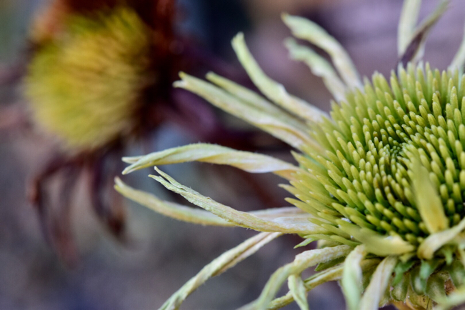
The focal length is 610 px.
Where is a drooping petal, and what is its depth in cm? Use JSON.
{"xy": [214, 157], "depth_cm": 7.9}
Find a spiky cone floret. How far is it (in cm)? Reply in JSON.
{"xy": [91, 78], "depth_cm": 12.2}
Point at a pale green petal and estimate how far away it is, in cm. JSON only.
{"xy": [202, 213], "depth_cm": 7.8}
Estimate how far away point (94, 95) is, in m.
0.122
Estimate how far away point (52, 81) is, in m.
0.128
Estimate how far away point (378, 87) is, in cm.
7.9
